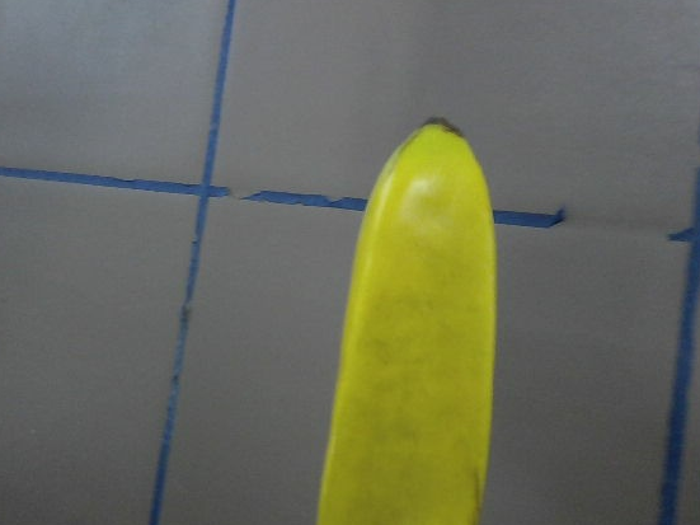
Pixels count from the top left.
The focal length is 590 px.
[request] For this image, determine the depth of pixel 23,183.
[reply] 633 millimetres.
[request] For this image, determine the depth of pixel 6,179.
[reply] 643 millimetres.
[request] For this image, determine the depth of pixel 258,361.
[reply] 506 millimetres.
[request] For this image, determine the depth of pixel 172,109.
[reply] 565 millimetres.
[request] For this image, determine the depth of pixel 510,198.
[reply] 439 millimetres.
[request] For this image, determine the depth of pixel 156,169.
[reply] 565 millimetres.
